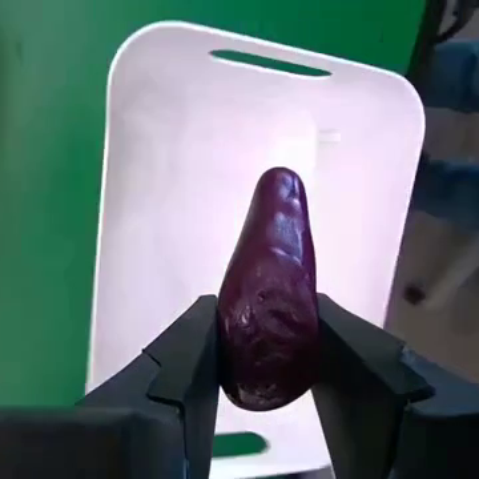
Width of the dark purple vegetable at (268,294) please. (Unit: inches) 0.8 in
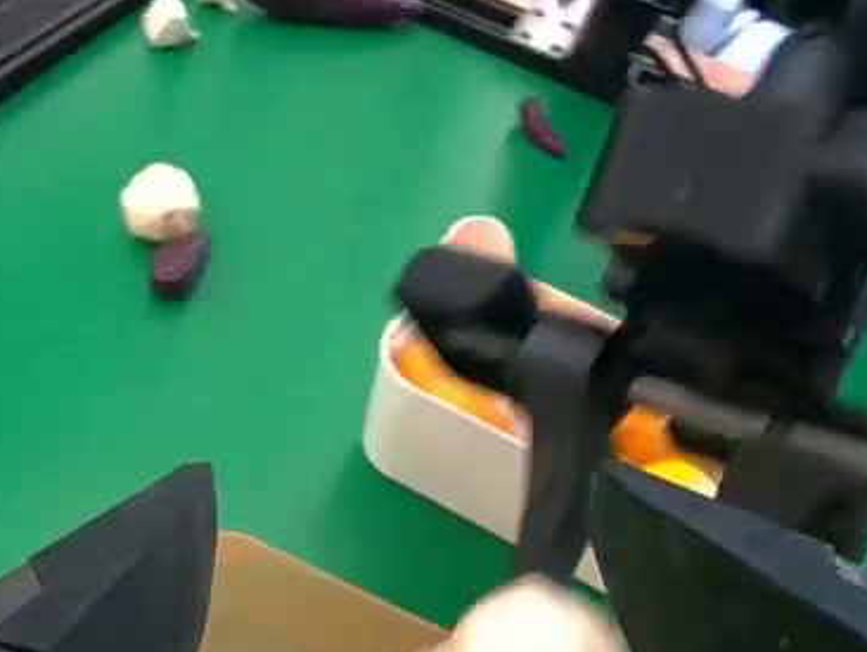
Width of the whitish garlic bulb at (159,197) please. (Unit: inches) 1.8 in
